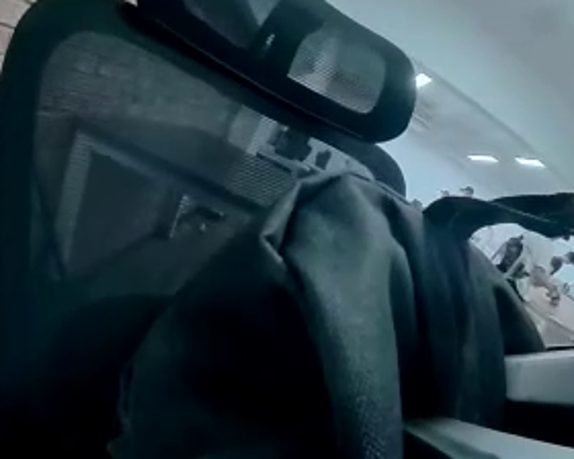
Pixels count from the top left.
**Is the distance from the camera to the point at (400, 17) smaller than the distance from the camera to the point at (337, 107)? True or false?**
false

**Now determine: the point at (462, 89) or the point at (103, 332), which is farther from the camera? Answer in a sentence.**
Between the point at (103, 332) and the point at (462, 89), the one that lies farther from the camera is the point at (462, 89).

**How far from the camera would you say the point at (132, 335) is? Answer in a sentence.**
Seen from the camera, the point at (132, 335) lies at a depth of 33.3 centimetres.

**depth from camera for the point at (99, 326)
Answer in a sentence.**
Looking through the camera, the point at (99, 326) is about 31.5 centimetres away.

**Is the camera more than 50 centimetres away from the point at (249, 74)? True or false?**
false

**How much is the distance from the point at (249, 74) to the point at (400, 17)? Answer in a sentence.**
The direct distance between the point at (249, 74) and the point at (400, 17) works out to 271.2 centimetres.

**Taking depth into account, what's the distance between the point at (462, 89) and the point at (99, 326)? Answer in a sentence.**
Taking depth into account, the point at (462, 89) and the point at (99, 326) are 307.1 centimetres apart.

